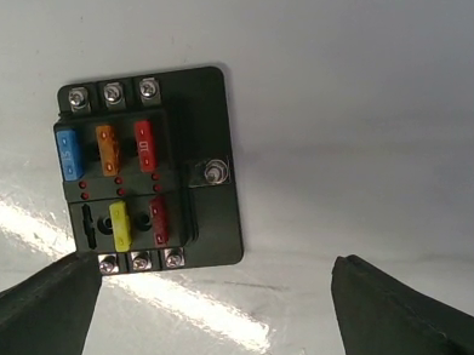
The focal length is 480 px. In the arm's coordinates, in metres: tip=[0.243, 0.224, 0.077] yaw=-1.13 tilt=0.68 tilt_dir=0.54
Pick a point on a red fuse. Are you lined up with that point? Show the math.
Red fuse: pixel (143, 131)
Where the gripper would land if it went straight down: (222, 222)
Error right in the image ≈ -0.026 m
Error up in the image ≈ 0.040 m
Image right, in the arm's axes = (cos(yaw), sin(yaw)) = (cos(-1.13), sin(-1.13)) = (0.427, -0.904)
Image up, in the arm's axes = (-sin(yaw), cos(yaw)) = (0.904, 0.427)
Move = error right * image right + error up * image up = -0.026 * (0.427, -0.904) + 0.040 * (0.904, 0.427) = (0.025, 0.041) m
Goal = tip + move = (0.243, 0.224) + (0.025, 0.041) = (0.268, 0.265) m
Distance to move = sqrt(0.025^2 + 0.041^2) = 0.048 m
Lined up (within 0.02 m)? 0.048 >= 0.02, so no
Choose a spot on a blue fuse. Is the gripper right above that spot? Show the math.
Blue fuse: pixel (68, 143)
Where the gripper would land if it went straight down: (222, 222)
Error right in the image ≈ -0.055 m
Error up in the image ≈ 0.035 m
Image right, in the arm's axes = (cos(yaw), sin(yaw)) = (cos(-1.13), sin(-1.13)) = (0.427, -0.904)
Image up, in the arm's axes = (-sin(yaw), cos(yaw)) = (0.904, 0.427)
Move = error right * image right + error up * image up = -0.055 * (0.427, -0.904) + 0.035 * (0.904, 0.427) = (0.008, 0.065) m
Goal = tip + move = (0.243, 0.224) + (0.008, 0.065) = (0.251, 0.289) m
Distance to move = sqrt(0.008^2 + 0.065^2) = 0.065 m
Lined up (within 0.02 m)? 0.065 >= 0.02, so no
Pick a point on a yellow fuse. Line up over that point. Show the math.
Yellow fuse: pixel (121, 233)
Where the gripper would land if it went straight down: (222, 222)
Error right in the image ≈ -0.036 m
Error up in the image ≈ 0.001 m
Image right, in the arm's axes = (cos(yaw), sin(yaw)) = (cos(-1.13), sin(-1.13)) = (0.427, -0.904)
Image up, in the arm's axes = (-sin(yaw), cos(yaw)) = (0.904, 0.427)
Move = error right * image right + error up * image up = -0.036 * (0.427, -0.904) + 0.001 * (0.904, 0.427) = (-0.014, 0.033) m
Goal = tip + move = (0.243, 0.224) + (-0.014, 0.033) = (0.229, 0.257) m
Distance to move = sqrt((-0.014)^2 + 0.033^2) = 0.036 m
Lined up already (within 0.02 m)? 0.036 >= 0.02, so no
